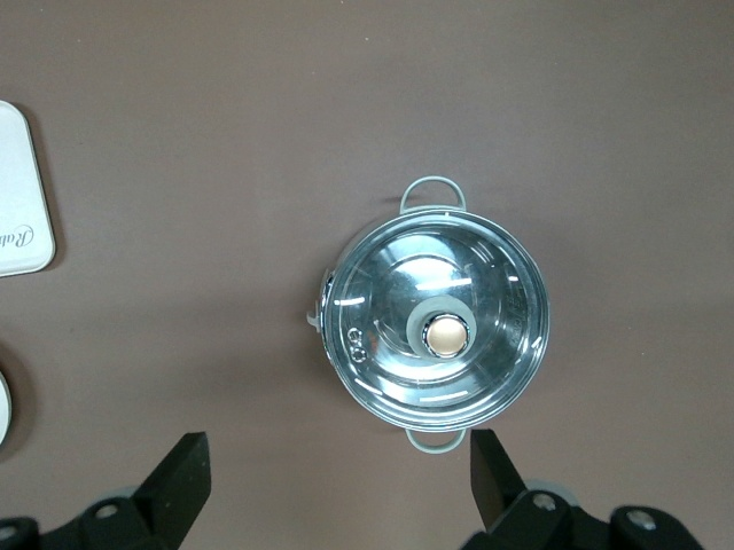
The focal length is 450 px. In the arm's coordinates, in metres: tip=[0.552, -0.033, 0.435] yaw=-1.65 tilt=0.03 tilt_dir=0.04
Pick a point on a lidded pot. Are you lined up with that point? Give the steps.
Lidded pot: at (437, 334)
Going straight down, the gripper lands at: (358, 301)
Offset right in the image ≈ 0.076 m
Offset up in the image ≈ -0.017 m
Image right, in the arm's axes = (cos(yaw), sin(yaw)) = (cos(-1.65), sin(-1.65)) = (-0.079, -0.997)
Image up, in the arm's axes = (-sin(yaw), cos(yaw)) = (0.997, -0.079)
Move = offset right × image right + offset up × image up = 0.076 × (-0.079, -0.997) + (-0.017) × (0.997, -0.079) = (-0.023, -0.074) m
New position = tip + move = (0.552, -0.033) + (-0.023, -0.074) = (0.529, -0.107) m
Length of the move = √((-0.023)² + (-0.074)²) = 0.077 m
Lined up (within 0.02 m)? 0.077 ≥ 0.02, so no
